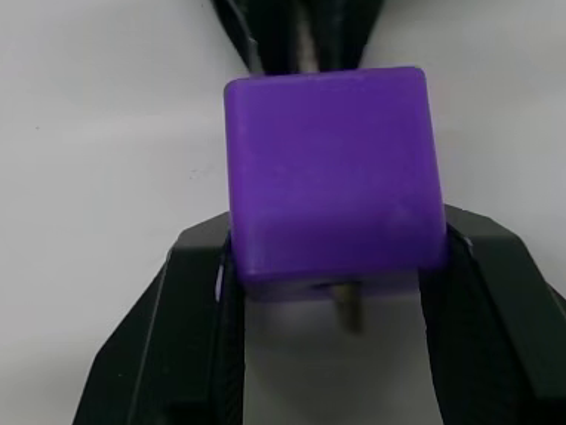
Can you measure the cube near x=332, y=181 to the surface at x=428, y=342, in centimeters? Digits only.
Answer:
3.0
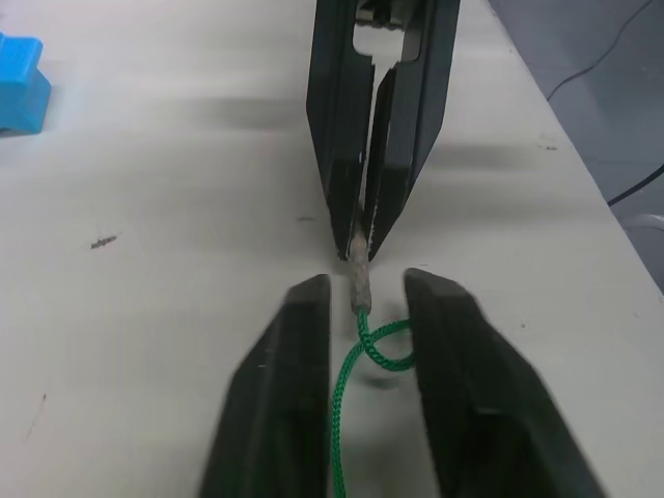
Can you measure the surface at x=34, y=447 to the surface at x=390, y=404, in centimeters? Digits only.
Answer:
8.3
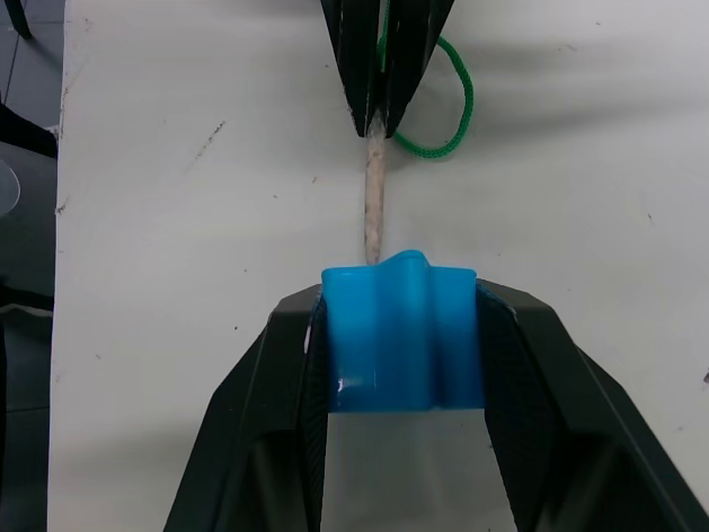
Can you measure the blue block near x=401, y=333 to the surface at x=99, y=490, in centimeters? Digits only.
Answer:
7.6
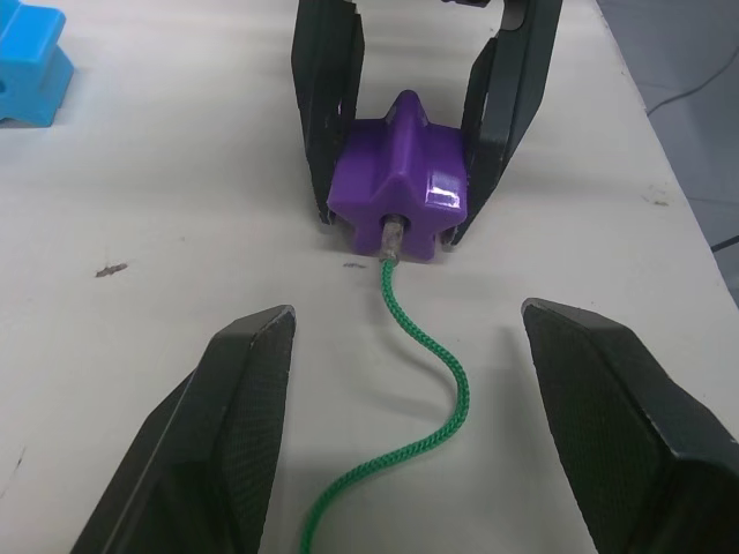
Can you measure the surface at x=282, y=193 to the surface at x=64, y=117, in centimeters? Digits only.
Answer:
8.0
